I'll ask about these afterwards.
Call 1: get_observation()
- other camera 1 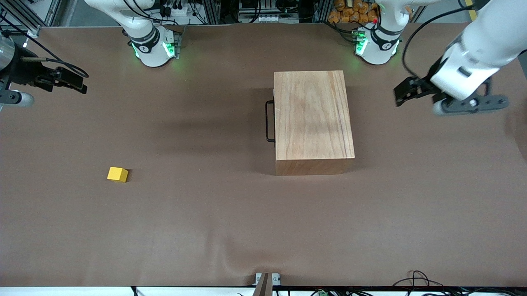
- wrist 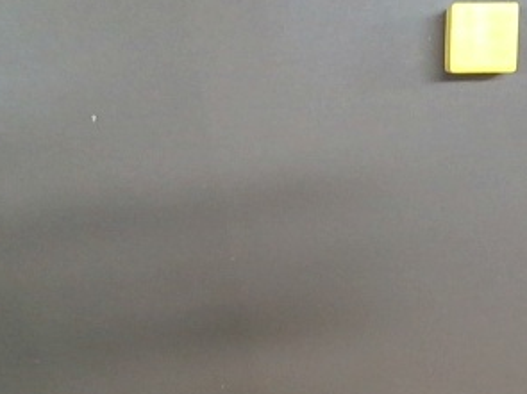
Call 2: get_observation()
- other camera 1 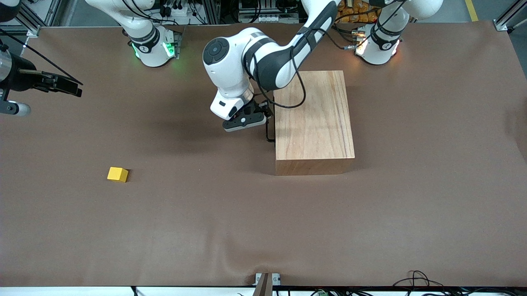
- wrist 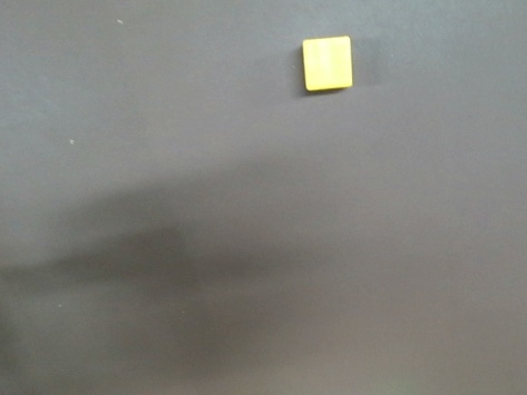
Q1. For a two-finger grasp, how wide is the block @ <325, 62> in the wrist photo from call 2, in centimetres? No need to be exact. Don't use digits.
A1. Five centimetres.

